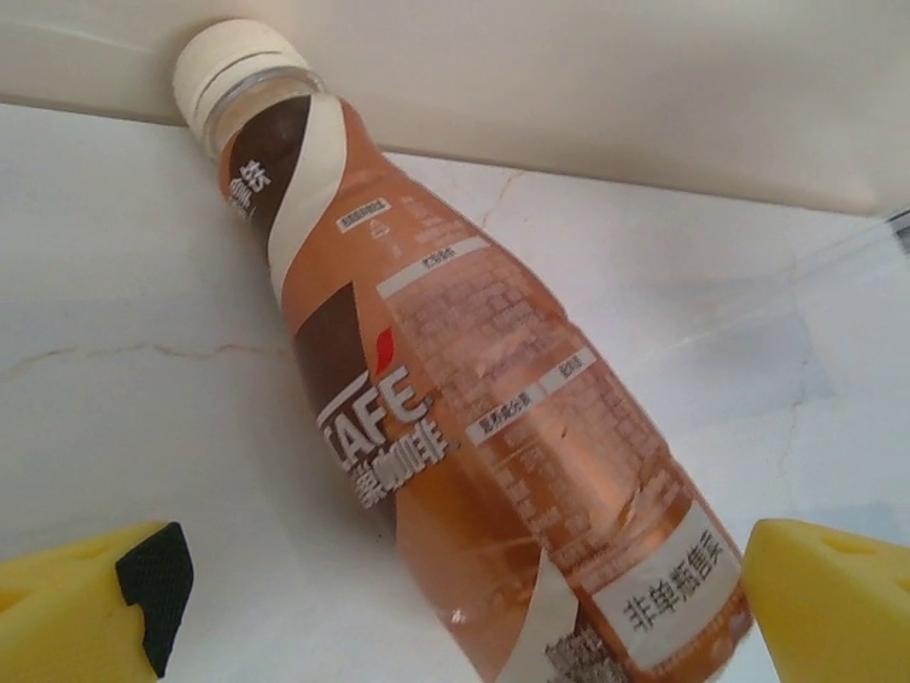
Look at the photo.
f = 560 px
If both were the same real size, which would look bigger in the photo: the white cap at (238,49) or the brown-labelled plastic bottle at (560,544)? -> The brown-labelled plastic bottle.
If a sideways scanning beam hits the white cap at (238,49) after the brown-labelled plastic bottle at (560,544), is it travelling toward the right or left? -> Left.
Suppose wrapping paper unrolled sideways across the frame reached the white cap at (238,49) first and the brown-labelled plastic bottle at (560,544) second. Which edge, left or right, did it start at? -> Left.
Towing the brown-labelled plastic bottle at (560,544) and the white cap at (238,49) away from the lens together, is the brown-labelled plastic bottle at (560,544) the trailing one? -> Yes.
